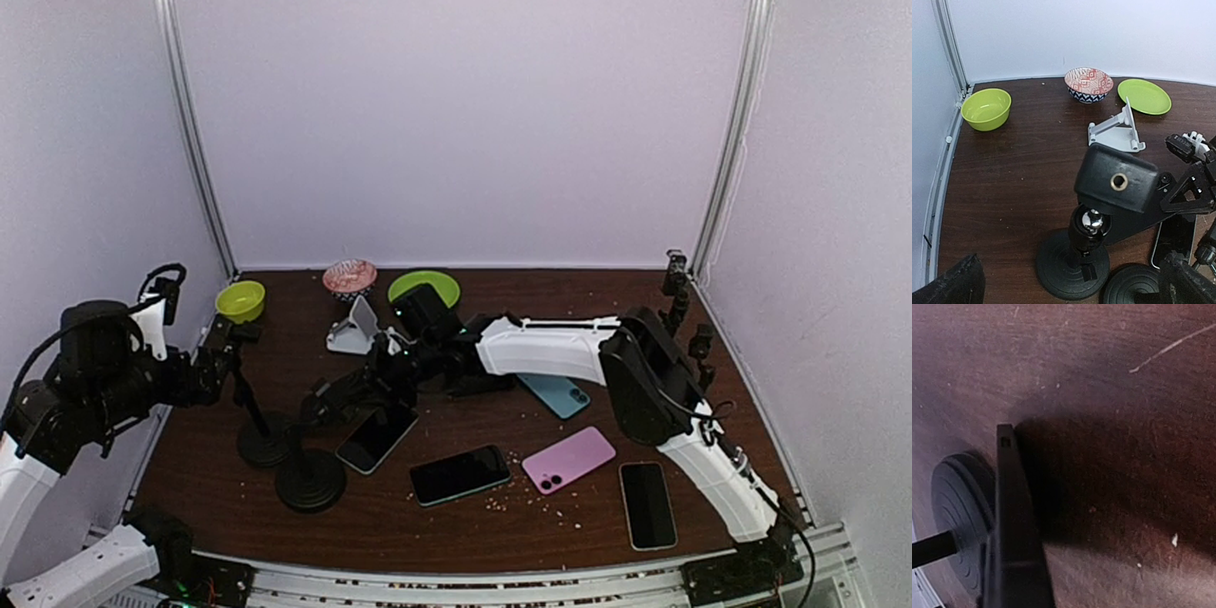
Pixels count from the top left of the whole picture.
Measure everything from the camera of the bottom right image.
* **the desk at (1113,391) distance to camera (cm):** 11.6
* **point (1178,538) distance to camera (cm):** 10.8
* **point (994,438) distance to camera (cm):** 19.1
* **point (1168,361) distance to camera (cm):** 9.7
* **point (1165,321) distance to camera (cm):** 9.3
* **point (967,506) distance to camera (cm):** 20.1
